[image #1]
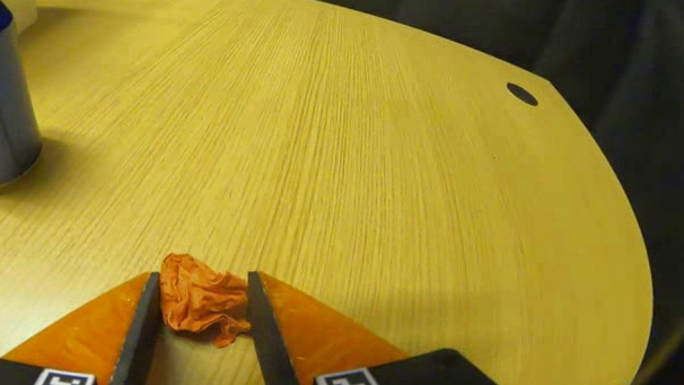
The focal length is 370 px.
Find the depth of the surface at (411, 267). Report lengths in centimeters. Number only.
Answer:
21.5
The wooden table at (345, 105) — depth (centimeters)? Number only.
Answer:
31.5
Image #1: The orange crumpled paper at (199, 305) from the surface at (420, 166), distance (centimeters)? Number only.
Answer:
20.8
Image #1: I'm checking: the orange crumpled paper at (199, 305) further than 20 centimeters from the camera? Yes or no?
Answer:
no
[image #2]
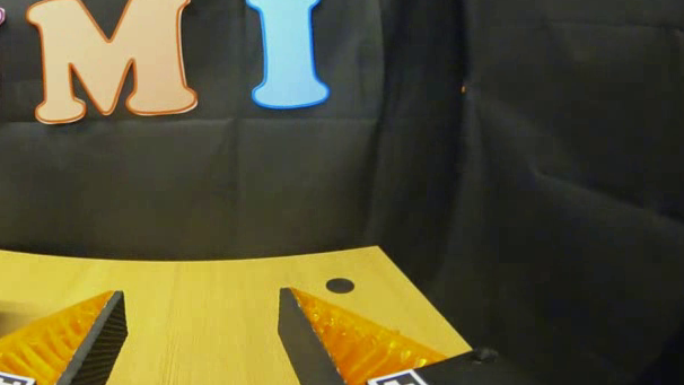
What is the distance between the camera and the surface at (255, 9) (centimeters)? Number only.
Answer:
66.0
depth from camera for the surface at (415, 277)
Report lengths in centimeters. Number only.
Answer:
103.4
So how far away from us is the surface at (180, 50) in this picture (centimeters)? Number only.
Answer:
62.9
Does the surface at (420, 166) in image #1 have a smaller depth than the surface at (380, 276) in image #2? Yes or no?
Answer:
yes
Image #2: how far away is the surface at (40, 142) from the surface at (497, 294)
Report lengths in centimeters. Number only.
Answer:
119.2
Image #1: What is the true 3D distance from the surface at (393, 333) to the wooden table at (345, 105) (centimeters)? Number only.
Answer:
21.4
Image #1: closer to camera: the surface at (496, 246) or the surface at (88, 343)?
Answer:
surface at (88, 343)
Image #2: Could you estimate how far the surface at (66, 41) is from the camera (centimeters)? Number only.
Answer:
53.2
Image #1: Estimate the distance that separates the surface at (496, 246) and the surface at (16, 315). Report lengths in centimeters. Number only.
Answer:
29.3
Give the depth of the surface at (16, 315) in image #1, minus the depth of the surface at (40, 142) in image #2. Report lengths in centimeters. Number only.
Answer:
-46.5
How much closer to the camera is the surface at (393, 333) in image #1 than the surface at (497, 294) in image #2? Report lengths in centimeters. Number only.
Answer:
73.9
